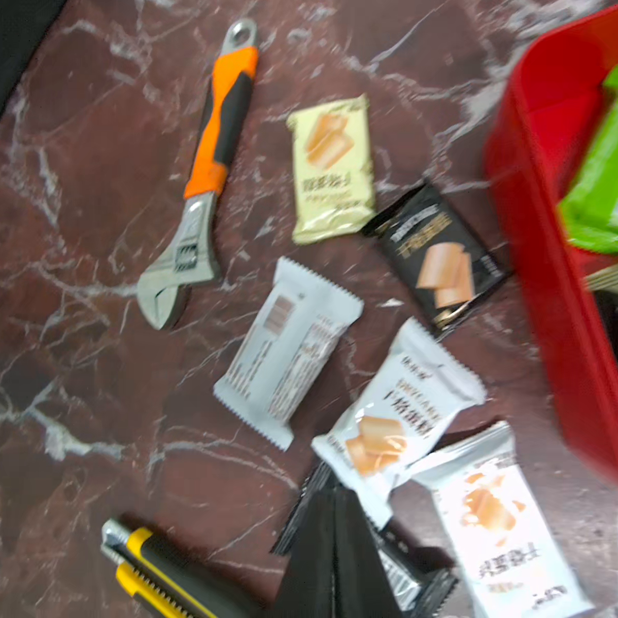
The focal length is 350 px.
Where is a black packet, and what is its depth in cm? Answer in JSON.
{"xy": [419, 222], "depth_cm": 18.7}
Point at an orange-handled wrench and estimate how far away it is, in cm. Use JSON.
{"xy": [186, 264], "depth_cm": 22.4}
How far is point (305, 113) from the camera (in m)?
0.211
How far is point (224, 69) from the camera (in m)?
0.232
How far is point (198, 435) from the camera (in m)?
0.222
